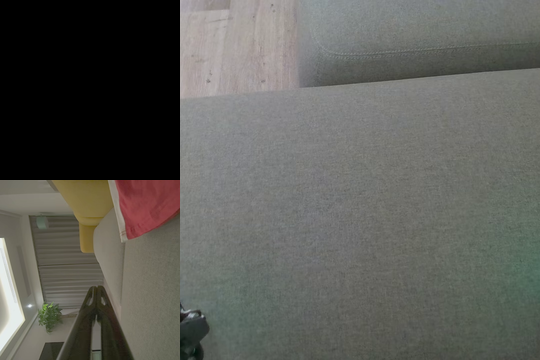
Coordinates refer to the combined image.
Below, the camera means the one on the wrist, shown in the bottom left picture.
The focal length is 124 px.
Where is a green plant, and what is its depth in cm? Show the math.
Pixel: (49, 316)
Endpoints: (38, 318), (60, 316)
Size in pixels = √((60 − 38)² + (318 − 316)²) = 22 px
True size ≈ 59.6 cm
Distance = focal length × true size / size in pixels = 124 × 59.6 / 22 = 335.9 cm
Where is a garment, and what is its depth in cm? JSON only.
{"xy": [150, 204], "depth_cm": 14.7}
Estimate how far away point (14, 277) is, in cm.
305.7
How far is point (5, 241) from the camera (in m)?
2.771
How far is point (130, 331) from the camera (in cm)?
31.9
